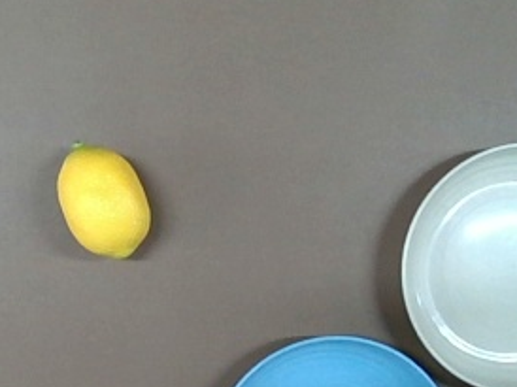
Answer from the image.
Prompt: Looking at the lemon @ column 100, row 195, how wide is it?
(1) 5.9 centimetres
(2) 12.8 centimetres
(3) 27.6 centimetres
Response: (1) 5.9 centimetres

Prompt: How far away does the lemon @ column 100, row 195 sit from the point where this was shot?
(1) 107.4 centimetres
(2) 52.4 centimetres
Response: (2) 52.4 centimetres

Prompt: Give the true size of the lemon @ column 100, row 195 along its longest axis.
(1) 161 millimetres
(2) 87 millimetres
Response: (2) 87 millimetres

